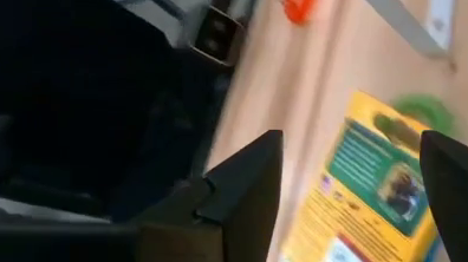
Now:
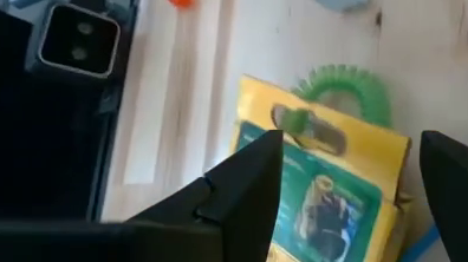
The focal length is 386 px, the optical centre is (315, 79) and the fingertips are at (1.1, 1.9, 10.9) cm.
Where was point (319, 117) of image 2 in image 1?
[408, 125]
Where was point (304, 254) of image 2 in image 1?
[381, 209]
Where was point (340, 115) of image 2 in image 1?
[422, 126]
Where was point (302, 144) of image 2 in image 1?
[393, 141]
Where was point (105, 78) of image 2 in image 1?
[228, 65]
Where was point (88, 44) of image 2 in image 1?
[218, 38]
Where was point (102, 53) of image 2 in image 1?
[224, 46]
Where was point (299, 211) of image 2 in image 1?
[381, 182]
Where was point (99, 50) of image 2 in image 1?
[223, 43]
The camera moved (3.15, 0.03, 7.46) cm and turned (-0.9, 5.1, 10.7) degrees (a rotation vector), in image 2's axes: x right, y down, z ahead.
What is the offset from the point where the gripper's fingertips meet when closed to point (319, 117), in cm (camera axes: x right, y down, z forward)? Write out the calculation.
Same point in image 1: (408, 125)
Lens distortion: small
With the camera's turn undone = (408, 125) rotated by (0.9, -5.1, -10.7) degrees = (379, 104)
Parallax in x = 379 - 319 = 60 px
Pixels from centre = 379 - 315 = 64 px
Depth = (focal length * move right - pixels from centre * move ahead) / parallax = (386 * 3.15 - 64 * 7.46) / 60 = (1215.9 - 477.44) / 60 = 738.46 / 60 = 12.3 cm
Right of the camera = (x - centre x) * depth / focal length = (319 - 315) * 12.3 / 386 = 0.1 cm
Down from the camera = (y - centre y) * depth / focal length = (117 - 79) * 12.3 / 386 = 1.2 cm
From the fingertips = (right, down, depth) - fingertips = (0.1, 1.2, 12.3) - (1.1, 1.9, 10.9) = (-1.0, -0.7, 1.4) cm
Is that point where the fingertips would close? no
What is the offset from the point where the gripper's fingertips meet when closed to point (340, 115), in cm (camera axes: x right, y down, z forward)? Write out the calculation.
Same point in image 1: (422, 126)
Lens distortion: small
With the camera's turn undone = (422, 126) rotated by (0.9, -5.1, -10.7) degrees = (392, 102)
Parallax in x = 392 - 340 = 52 px
Pixels from centre = 392 - 315 = 77 px
Depth = (focal length * move right - pixels from centre * move ahead) / parallax = (386 * 3.15 - 77 * 7.46) / 52 = (1215.9 - 574.42) / 52 = 641.48 / 52 = 12.3 cm
Right of the camera = (x - centre x) * depth / focal length = (340 - 315) * 12.3 / 386 = 0.8 cm
Down from the camera = (y - centre y) * depth / focal length = (115 - 79) * 12.3 / 386 = 1.1 cm
From the fingertips = (right, down, depth) - fingertips = (0.8, 1.1, 12.3) - (1.1, 1.9, 10.9) = (-0.3, -0.8, 1.4) cm
Is that point where the fingertips would close? no
